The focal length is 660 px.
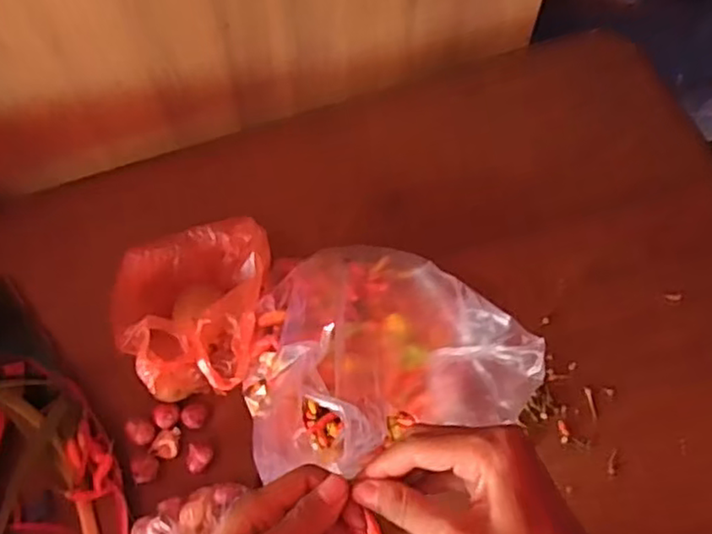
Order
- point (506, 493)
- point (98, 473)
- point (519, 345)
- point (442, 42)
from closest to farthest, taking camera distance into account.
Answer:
point (506, 493) < point (519, 345) < point (98, 473) < point (442, 42)

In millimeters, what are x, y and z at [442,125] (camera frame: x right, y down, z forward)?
(101, -167, 783)

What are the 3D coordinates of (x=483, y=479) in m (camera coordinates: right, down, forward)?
(0.062, 0.103, 0.323)

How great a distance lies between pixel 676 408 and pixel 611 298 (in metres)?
0.130

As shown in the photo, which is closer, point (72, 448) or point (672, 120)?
point (72, 448)

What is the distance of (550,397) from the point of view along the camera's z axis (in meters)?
0.692

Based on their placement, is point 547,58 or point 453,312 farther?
point 547,58

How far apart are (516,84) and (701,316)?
1.120 feet

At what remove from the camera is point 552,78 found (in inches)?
32.57

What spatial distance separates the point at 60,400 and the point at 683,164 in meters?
0.742

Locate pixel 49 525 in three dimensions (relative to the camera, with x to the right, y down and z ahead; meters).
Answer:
(-0.306, 0.258, 0.653)

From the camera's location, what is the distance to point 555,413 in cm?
68.6

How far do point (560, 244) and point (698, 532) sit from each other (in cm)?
31.4

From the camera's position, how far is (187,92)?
32.03 inches

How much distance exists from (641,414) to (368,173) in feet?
1.295

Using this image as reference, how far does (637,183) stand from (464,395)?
356mm

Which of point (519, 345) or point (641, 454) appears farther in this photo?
point (641, 454)

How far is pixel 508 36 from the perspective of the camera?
940 mm

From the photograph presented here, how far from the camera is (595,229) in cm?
76.1

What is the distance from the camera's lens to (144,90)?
786mm

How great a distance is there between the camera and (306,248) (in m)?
0.766

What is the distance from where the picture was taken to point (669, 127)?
32.06 inches

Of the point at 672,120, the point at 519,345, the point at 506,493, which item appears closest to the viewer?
the point at 506,493
